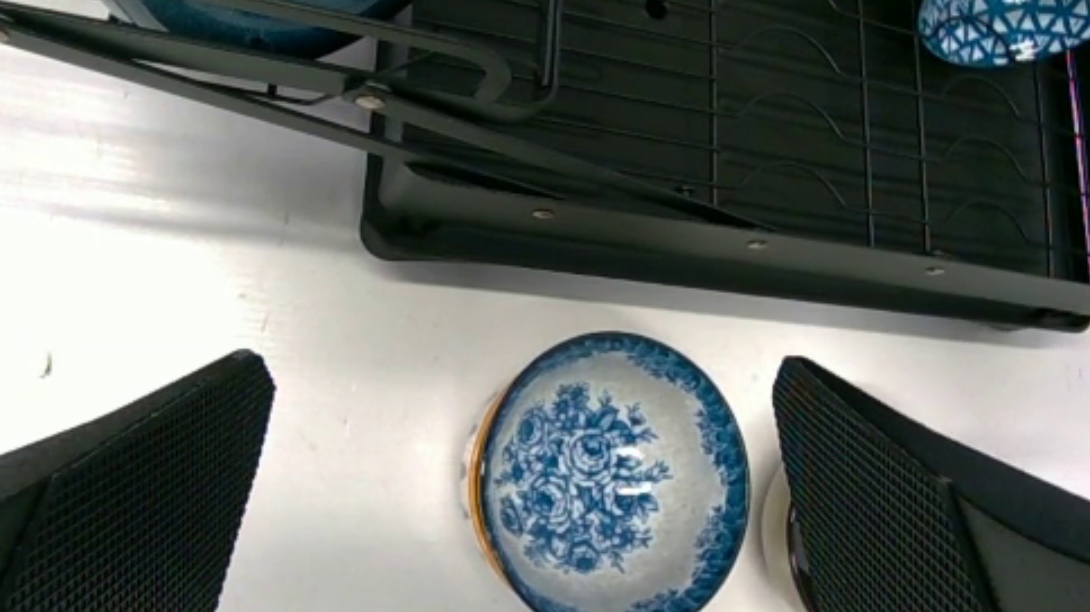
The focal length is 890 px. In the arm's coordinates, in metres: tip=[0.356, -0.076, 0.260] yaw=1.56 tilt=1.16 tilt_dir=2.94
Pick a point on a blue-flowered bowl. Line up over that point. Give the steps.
Blue-flowered bowl: pixel (613, 489)
Where the gripper would land: (314, 433)
Error right in the picture ≈ 0.128 m
Error up in the picture ≈ -0.022 m
Picture right, in the arm's axes = (cos(yaw), sin(yaw)) = (cos(1.56), sin(1.56)) = (0.011, 1.000)
Picture up, in the arm's axes = (-sin(yaw), cos(yaw)) = (-1.000, 0.011)
Move = error right * picture right + error up * picture up = 0.128 * (0.011, 1.000) + (-0.022) * (-1.000, 0.011) = (0.023, 0.128) m
Goal = tip + move = (0.356, -0.076) + (0.023, 0.128) = (0.379, 0.052) m
Distance to move = sqrt(0.023^2 + 0.128^2) = 0.130 m
Lined up before the move (within 0.02 m)? 0.130 >= 0.02, so no
